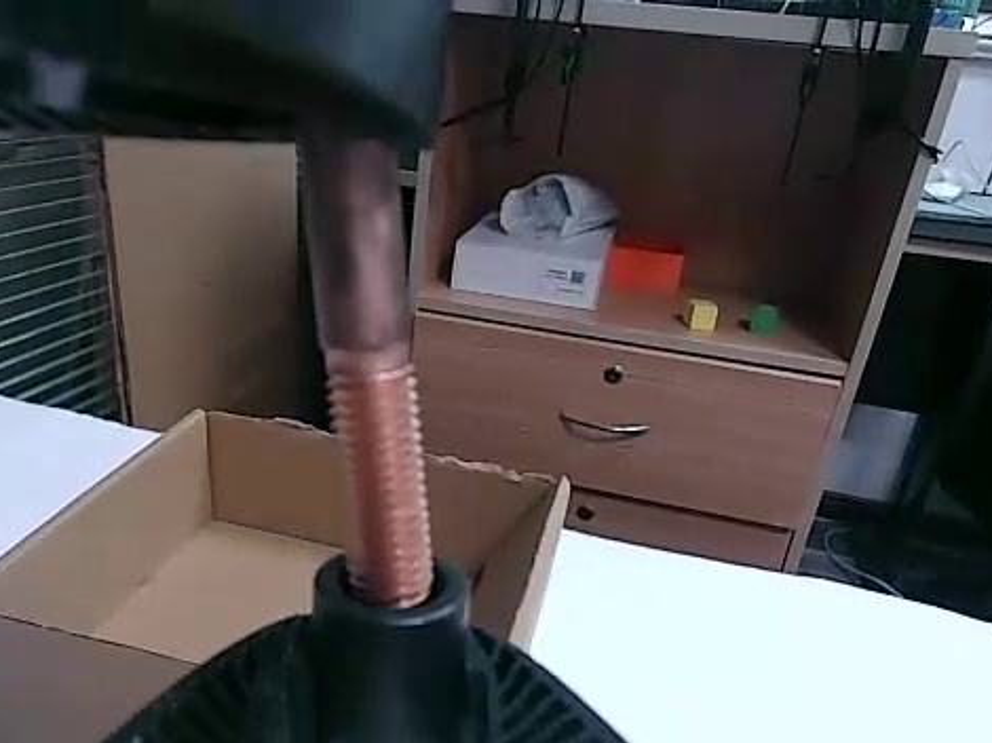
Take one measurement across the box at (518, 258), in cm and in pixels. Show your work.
True size ≈ 21.2 cm
Edges: (456, 251), (605, 270)
Size in the image = √((605 − 456)² + (270 − 251)²) = 150 px
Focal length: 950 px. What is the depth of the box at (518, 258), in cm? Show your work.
Depth = focal length × true size / size in the image = 950 × 21.2 / 150 = 134.3 cm
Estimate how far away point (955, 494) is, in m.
2.072
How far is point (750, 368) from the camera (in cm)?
120.8
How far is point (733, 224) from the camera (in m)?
1.445
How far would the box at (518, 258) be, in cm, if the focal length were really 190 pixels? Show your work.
Depth = focal length × true size / size in the image = 190 × 21.2 / 150 = 26.9 cm
